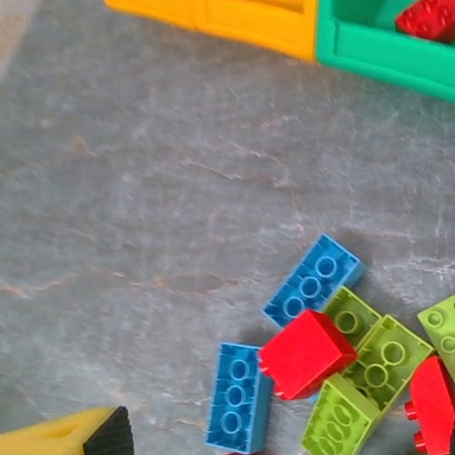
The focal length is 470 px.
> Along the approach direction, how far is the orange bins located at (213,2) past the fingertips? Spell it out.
Thirty-three centimetres.
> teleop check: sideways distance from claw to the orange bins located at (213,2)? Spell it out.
Left six centimetres.
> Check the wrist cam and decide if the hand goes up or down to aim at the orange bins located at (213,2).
Up.
